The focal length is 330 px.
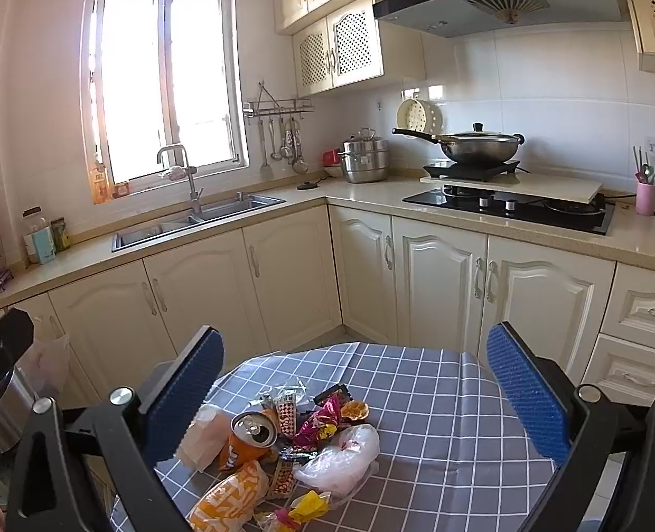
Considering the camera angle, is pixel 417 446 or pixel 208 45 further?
pixel 208 45

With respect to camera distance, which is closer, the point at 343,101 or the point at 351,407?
the point at 351,407

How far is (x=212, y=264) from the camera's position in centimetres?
125.3

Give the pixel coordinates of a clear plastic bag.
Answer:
[343, 459]

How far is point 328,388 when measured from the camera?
1.511ft

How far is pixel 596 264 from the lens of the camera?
2.048 ft

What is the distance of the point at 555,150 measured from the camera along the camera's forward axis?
3.420 ft

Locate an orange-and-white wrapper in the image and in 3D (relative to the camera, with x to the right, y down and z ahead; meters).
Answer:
(229, 497), at (-0.111, 0.253, 0.278)

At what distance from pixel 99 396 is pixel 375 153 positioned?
180.3cm

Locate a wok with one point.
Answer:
(479, 147)

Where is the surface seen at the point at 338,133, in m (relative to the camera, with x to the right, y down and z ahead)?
(0.064, -0.880, 2.061)

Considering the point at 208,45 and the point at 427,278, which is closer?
the point at 427,278

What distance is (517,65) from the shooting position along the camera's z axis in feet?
3.35

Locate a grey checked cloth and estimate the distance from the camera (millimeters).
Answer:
(432, 416), 402 millimeters

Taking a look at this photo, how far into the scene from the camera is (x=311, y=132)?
1967 millimetres

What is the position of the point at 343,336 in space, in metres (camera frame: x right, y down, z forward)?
(0.085, 0.387, 1.774)

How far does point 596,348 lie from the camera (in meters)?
0.67

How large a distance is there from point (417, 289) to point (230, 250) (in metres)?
0.76

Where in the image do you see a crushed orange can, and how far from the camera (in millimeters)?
(245,445), 320 millimeters

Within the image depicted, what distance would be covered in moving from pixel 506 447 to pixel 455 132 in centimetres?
147.1

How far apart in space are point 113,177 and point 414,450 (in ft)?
5.99

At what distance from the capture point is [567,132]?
0.97 metres
